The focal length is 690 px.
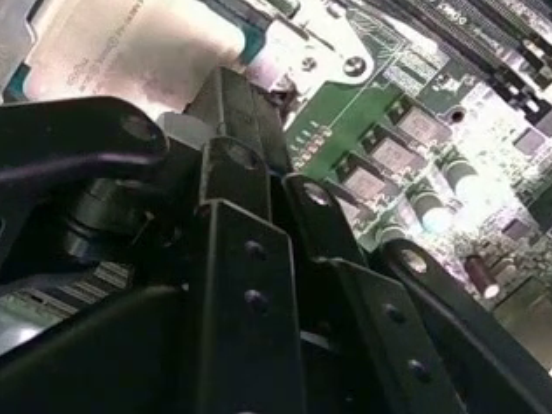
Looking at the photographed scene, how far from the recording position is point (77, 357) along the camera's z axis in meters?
0.07

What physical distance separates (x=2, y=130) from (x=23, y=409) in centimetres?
4.3

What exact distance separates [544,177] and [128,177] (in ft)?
0.45

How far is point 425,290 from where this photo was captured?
4.54 inches

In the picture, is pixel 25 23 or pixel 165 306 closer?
pixel 165 306

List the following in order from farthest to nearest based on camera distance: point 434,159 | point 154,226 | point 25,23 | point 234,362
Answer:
point 434,159 > point 25,23 > point 154,226 > point 234,362

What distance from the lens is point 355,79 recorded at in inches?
6.92

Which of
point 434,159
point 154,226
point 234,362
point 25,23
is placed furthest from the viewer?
point 434,159

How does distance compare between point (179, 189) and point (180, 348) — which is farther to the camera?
point (179, 189)

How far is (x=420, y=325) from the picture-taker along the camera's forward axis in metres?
0.10

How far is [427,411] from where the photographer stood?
0.08 metres

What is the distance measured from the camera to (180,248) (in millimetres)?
99

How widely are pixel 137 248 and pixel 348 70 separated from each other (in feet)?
0.28

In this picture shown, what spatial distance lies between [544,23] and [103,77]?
0.11m

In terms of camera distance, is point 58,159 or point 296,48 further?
point 296,48

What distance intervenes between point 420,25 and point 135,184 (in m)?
0.09

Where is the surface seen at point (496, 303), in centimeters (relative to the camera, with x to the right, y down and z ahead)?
(6.8, 2.9, 22.8)

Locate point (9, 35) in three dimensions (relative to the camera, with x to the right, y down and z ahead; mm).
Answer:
(-61, -39, 151)

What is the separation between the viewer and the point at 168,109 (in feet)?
0.56

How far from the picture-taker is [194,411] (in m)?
0.07

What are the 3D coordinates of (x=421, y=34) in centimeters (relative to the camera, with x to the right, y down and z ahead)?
(3.6, -4.3, 17.2)

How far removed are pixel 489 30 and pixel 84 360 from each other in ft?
0.45

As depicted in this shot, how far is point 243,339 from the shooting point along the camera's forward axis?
0.08 m
